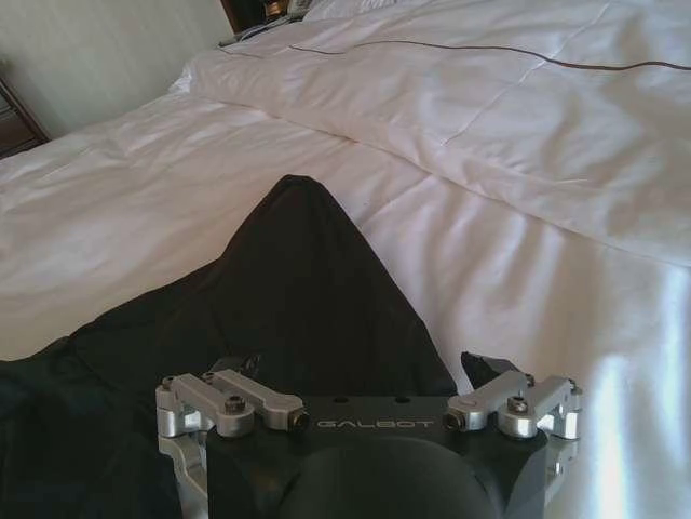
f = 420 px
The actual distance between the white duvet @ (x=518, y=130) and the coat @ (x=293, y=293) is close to 28 centimetres.
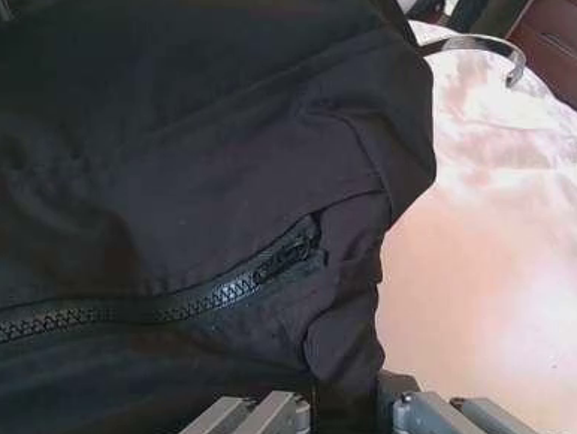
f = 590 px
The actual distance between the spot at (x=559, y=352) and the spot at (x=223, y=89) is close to 28 centimetres.
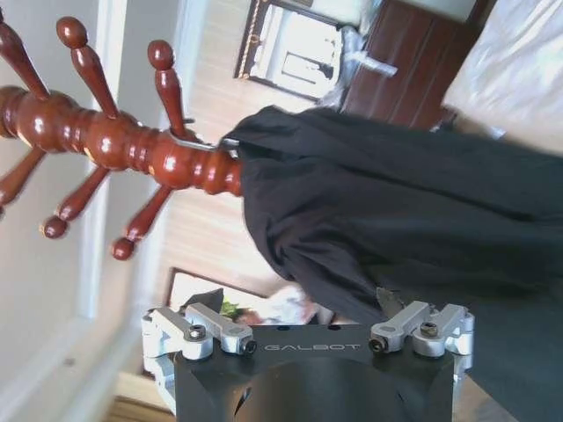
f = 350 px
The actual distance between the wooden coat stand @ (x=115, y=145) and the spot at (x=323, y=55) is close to 308 centimetres.
